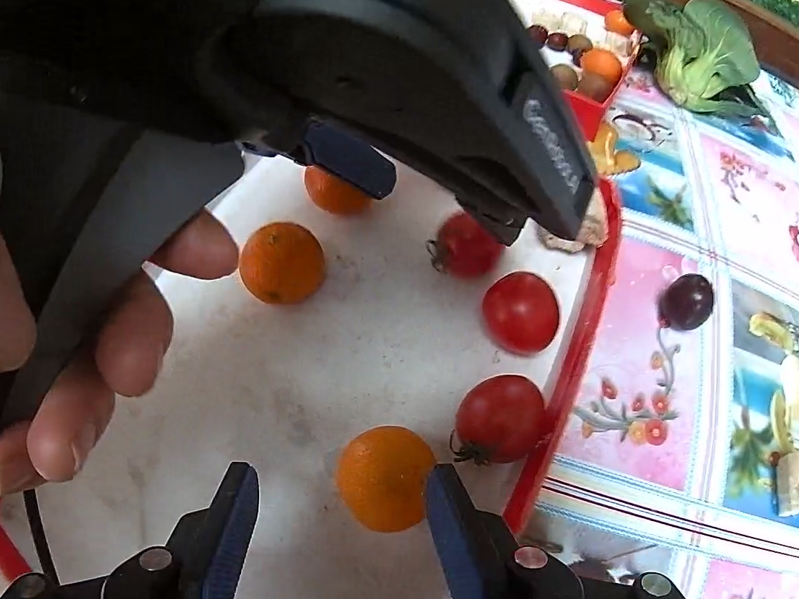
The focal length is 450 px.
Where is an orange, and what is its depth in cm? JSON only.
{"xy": [381, 473], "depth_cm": 13.2}
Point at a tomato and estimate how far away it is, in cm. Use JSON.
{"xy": [521, 310], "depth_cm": 15.7}
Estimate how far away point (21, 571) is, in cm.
14.6
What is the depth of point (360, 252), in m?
0.206
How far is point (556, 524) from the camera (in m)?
0.148
